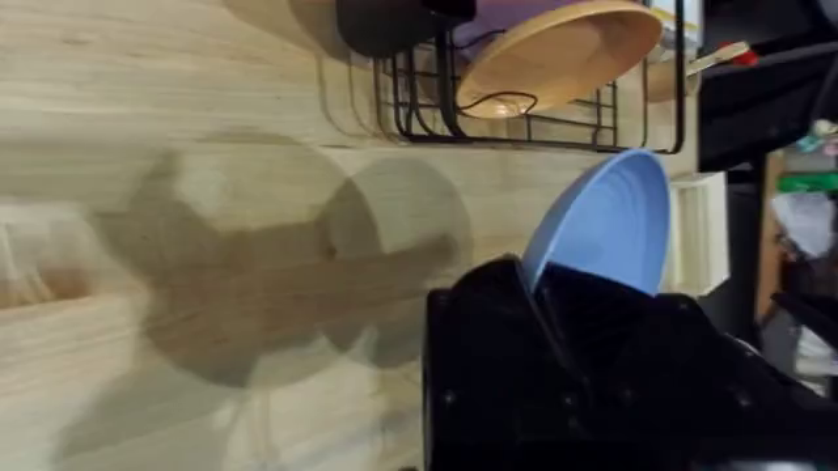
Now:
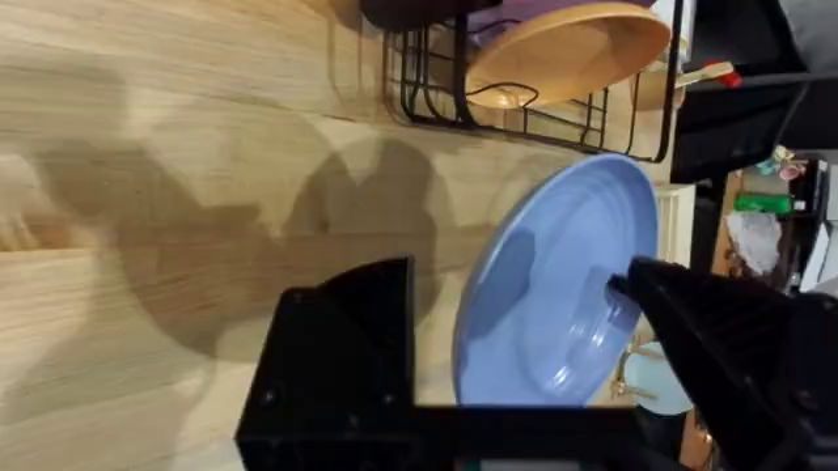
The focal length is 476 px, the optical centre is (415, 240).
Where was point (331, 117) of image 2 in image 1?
[328, 146]
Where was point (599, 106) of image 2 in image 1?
[607, 103]
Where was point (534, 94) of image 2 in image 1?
[533, 100]
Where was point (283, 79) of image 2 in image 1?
[277, 115]
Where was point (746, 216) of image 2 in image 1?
[793, 197]
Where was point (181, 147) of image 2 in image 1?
[183, 191]
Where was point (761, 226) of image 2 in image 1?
[811, 207]
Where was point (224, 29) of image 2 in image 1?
[215, 76]
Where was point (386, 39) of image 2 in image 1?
[376, 65]
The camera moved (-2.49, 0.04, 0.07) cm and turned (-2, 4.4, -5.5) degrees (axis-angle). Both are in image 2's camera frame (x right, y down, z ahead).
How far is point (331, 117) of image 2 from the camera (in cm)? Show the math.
Same point in image 1: (328, 146)
Lens distortion: small
Without the rotation = (328, 146) rotated by (2, -4.4, 5.5) degrees = (299, 117)
Disparity in x = 299 - 331 = -32 px
Pixels from centre = 299 - 415 = -116 px
Depth = (focal length * move right - pixels from centre * move ahead) / disparity = (476 * (-2.49) - (-116) * 0.07) / (-32) = (-1185.24 - (-8.12)) / (-32) = -1177.12 / (-32) = 36.8 cm
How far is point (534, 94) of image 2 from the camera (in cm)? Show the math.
Same point in image 1: (533, 100)
Lens distortion: small
Without the rotation = (533, 100) rotated by (2, -4.4, 5.5) degrees = (509, 95)
Disparity in x = 509 - 534 = -25 px
Pixels from centre = 509 - 415 = 94 px
Depth = (focal length * move right - pixels from centre * move ahead) / disparity = (476 * (-2.49) - 94 * 0.07) / (-25) = (-1185.24 - 6.58) / (-25) = -1191.82 / (-25) = 47.7 cm
